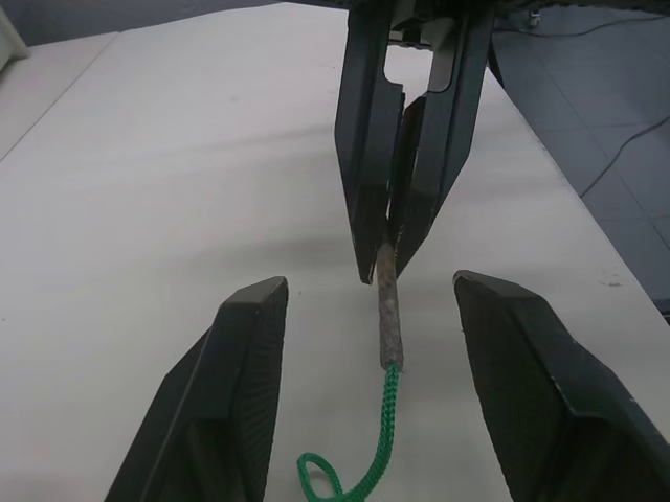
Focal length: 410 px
camera-to-point [402, 99] distance - 10 centimeters.
point [467, 28] camera range - 9 centimeters.
point [473, 81] camera range - 10 centimeters.
point [353, 224] depth (from camera) - 10 centimeters.
point [101, 83] depth - 43 centimeters.
point [250, 362] vs point [392, 375] closest - Point [250, 362].
